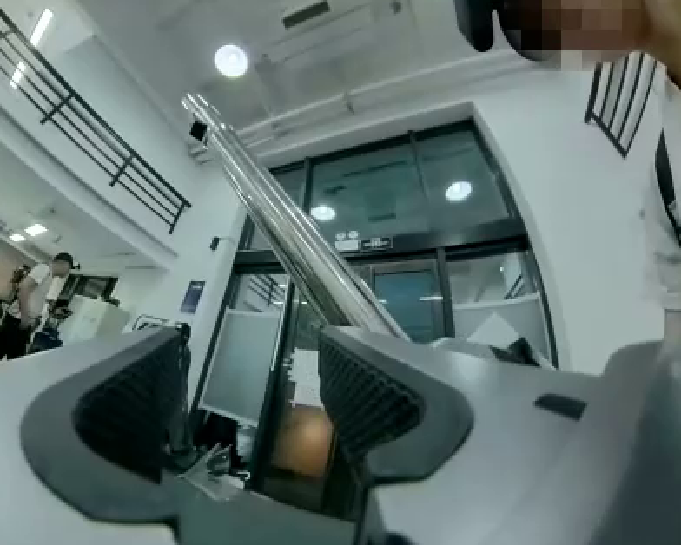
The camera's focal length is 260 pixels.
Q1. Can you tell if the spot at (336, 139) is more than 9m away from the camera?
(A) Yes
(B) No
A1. B

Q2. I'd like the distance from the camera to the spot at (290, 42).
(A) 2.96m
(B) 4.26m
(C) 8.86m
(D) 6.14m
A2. A

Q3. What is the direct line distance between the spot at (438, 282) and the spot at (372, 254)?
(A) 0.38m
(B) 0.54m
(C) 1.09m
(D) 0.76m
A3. D

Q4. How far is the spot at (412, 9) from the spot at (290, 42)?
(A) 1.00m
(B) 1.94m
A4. B

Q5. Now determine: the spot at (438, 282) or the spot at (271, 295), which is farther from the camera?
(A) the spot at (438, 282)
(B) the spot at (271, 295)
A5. B

